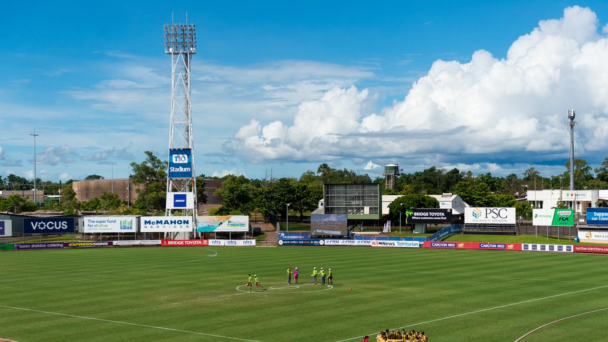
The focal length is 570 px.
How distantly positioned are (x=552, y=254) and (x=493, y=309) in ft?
136

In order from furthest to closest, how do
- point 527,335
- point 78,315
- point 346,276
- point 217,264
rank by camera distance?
1. point 217,264
2. point 346,276
3. point 78,315
4. point 527,335

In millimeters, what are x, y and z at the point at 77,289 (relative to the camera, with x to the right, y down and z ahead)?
(-19452, 10164, 48656)

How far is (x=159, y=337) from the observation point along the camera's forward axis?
31.2 m

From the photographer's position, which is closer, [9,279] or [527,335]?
[527,335]

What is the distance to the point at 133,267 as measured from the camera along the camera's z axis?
213ft

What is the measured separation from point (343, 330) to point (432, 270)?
2864 centimetres

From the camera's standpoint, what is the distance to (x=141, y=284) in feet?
167

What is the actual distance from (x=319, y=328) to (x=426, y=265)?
33.2m

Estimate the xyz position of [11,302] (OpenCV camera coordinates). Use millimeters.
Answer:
(-22131, 9926, 42875)

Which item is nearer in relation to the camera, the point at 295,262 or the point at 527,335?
the point at 527,335

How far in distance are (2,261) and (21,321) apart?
4247cm

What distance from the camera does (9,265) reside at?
6769 cm

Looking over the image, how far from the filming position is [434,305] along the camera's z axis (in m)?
39.7

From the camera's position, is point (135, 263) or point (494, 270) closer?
point (494, 270)

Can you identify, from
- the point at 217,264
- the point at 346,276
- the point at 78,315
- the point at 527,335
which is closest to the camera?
the point at 527,335

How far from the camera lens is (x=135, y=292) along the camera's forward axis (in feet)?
152

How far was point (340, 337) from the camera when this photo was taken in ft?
101

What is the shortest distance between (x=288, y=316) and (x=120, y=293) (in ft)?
56.7

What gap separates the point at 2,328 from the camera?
33938mm

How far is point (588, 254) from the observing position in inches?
2997

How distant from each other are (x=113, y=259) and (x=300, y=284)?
3601cm

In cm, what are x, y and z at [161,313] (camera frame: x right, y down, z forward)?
(-945, 945, 3756)
